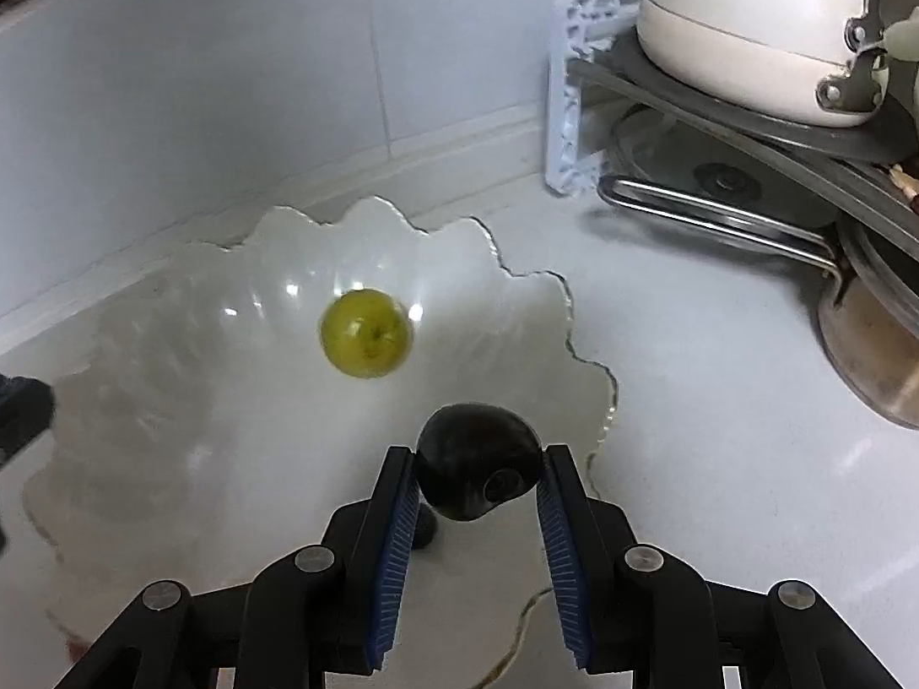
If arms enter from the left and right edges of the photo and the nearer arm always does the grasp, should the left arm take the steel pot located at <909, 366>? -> no
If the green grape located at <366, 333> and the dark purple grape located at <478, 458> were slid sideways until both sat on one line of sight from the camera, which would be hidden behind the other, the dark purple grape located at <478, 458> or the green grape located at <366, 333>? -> the green grape
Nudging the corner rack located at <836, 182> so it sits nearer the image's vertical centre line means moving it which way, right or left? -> left
